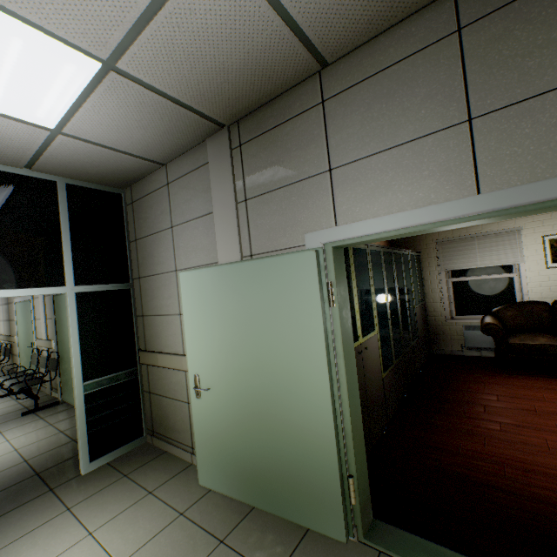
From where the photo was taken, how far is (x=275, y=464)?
2178mm

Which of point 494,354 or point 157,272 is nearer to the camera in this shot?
point 157,272

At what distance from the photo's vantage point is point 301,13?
1.52 metres

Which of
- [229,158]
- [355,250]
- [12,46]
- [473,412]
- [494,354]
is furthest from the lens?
[494,354]

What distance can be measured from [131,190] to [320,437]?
355 cm

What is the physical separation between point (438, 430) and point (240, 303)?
9.05 feet

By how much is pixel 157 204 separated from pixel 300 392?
262 cm

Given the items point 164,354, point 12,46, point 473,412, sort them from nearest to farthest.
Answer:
point 12,46 → point 164,354 → point 473,412

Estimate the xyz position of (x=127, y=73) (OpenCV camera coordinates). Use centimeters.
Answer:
(-98, -134, 182)

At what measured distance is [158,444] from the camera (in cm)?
343

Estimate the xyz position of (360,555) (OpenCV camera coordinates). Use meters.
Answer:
(0.54, 1.83, 1.84)

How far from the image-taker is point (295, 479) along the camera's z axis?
209cm

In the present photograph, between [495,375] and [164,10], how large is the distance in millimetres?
5957

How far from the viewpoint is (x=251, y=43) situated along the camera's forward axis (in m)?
1.67

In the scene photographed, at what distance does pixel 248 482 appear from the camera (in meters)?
2.32

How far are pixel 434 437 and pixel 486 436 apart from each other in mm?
520

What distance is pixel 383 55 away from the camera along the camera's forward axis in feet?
5.64

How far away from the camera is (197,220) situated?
111 inches

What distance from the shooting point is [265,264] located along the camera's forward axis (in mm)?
2162

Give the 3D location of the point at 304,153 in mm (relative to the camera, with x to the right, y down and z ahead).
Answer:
(191, -931, 2076)

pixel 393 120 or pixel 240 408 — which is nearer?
pixel 393 120

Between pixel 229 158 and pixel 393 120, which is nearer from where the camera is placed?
pixel 393 120

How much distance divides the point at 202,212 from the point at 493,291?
579cm
